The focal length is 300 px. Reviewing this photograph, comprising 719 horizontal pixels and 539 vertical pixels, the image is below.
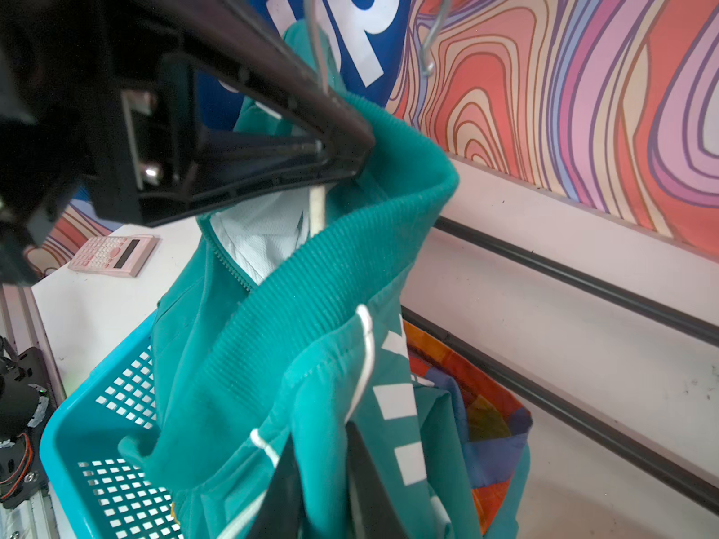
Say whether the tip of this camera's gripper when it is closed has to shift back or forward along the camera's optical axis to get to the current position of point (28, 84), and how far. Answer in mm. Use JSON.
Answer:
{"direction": "back", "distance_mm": 47}

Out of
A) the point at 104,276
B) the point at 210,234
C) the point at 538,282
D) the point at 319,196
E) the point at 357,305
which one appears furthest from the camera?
the point at 104,276

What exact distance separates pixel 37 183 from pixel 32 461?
0.450 meters

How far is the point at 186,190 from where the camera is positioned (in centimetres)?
9.6

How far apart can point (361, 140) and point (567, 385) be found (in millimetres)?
381

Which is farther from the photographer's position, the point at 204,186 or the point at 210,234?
the point at 210,234

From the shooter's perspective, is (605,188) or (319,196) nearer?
(319,196)

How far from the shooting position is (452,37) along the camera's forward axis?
52.6cm

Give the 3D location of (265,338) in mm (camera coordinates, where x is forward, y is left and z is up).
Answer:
(93, 31, -21)

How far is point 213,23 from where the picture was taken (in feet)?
0.228

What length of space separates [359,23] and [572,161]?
39.8 cm

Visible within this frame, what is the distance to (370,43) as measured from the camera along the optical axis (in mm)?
335

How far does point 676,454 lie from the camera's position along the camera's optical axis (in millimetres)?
329

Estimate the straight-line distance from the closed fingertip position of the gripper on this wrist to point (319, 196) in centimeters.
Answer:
8.1

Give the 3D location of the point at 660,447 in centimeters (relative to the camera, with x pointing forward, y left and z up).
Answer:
(33.2, -28.6, -16.0)

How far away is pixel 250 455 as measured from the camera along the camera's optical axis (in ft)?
0.304

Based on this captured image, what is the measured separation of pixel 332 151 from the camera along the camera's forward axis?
0.106m

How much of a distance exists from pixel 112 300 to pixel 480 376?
0.548 m

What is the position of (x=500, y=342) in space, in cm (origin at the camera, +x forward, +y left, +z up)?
(39.6, -16.9, -8.4)

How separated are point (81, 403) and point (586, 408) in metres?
0.517

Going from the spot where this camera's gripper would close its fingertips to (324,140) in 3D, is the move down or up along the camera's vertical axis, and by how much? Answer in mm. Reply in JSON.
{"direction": "up", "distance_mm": 92}

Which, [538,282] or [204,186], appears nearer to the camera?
[204,186]

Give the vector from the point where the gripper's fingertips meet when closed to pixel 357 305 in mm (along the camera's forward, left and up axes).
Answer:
(2, -10, 40)

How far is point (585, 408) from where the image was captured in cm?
35.3

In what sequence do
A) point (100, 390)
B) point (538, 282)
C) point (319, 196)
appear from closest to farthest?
point (319, 196)
point (100, 390)
point (538, 282)

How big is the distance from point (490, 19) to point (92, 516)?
2.356 ft

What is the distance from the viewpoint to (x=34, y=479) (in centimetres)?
30.1
